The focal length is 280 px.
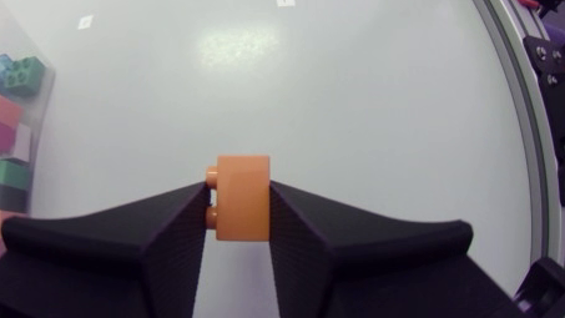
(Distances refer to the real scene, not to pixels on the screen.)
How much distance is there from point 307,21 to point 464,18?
178mm

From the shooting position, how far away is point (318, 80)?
0.199 metres

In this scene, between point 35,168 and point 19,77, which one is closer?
point 19,77

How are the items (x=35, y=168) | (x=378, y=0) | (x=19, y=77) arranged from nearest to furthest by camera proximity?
(x=19, y=77), (x=35, y=168), (x=378, y=0)

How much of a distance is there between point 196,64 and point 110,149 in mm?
92

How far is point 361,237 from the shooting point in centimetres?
5.1

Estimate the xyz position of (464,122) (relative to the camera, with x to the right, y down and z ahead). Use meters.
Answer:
(0.153, -0.022, 0.200)

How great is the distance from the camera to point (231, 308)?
0.164 m

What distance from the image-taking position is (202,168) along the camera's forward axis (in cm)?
18.2

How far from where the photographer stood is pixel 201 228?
95 millimetres

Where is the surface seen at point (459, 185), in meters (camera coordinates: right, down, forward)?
(0.138, 0.026, 0.189)

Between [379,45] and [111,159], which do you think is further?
[379,45]

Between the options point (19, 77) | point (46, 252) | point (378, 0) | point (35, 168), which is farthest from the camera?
point (378, 0)

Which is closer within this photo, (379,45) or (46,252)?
(46,252)

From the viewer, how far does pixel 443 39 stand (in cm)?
21.6

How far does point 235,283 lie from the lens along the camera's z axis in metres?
0.168

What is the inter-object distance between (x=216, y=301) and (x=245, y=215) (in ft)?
0.321

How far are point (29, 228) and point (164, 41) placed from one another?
0.671ft

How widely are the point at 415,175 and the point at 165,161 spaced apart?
6.93 inches

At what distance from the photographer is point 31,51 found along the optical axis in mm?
149

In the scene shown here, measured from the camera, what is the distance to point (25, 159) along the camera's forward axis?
0.156 metres

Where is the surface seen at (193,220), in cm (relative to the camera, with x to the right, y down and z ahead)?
(-2.6, 1.9, 8.3)

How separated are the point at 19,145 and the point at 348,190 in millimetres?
248
